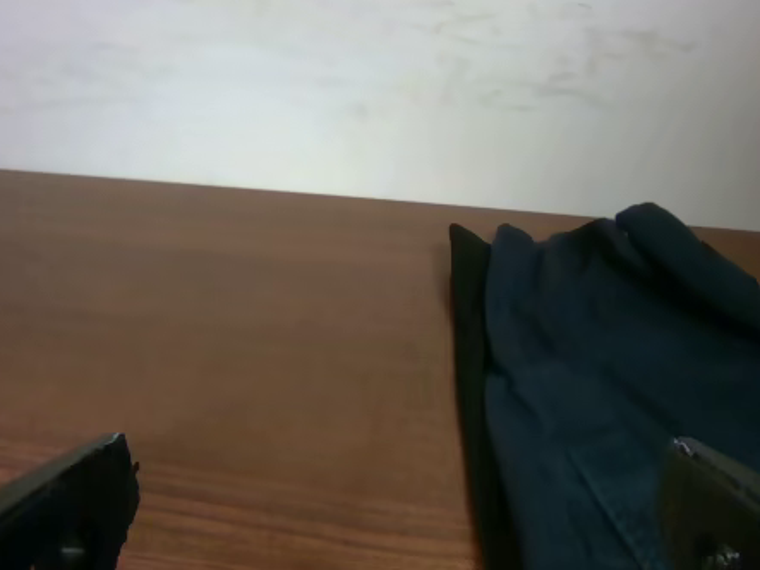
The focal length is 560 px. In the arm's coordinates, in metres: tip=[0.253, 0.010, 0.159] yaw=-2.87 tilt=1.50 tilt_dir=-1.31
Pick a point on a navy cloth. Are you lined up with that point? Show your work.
Navy cloth: at (649, 349)
Spot straight below the gripper: below the picture
Offset right in the picture ≈ 0.187 m
Offset up in the picture ≈ 0.247 m
Picture right, in the arm's axes = (cos(yaw), sin(yaw)) = (cos(-2.87), sin(-2.87)) = (-0.963, -0.268)
Picture up, in the arm's axes = (-sin(yaw), cos(yaw)) = (0.268, -0.963)
Move = offset right × picture right + offset up × picture up = 0.187 × (-0.963, -0.268) + 0.247 × (0.268, -0.963) = (-0.114, -0.288) m
Goal = tip + move = (0.253, 0.010) + (-0.114, -0.288) = (0.139, -0.278) m
Distance to move = √((-0.114)² + (-0.288)²) = 0.310 m
Lined up (within 0.02 m)? 0.310 ≥ 0.02, so no
